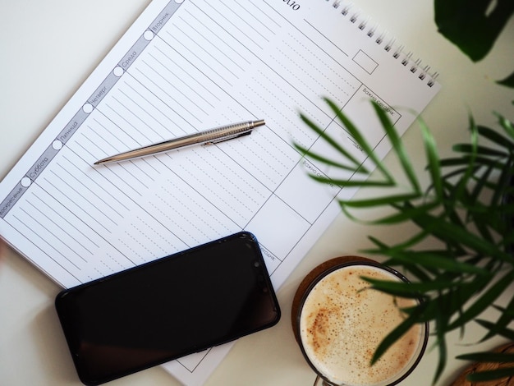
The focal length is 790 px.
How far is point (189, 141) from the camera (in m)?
0.600
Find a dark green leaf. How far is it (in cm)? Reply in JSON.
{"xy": [409, 287], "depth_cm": 45.0}
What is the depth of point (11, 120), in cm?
60.8
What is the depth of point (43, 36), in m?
0.603
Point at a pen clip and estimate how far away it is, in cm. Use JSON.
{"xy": [227, 138], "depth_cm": 60.4}
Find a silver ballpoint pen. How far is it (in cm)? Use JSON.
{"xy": [190, 140], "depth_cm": 60.0}
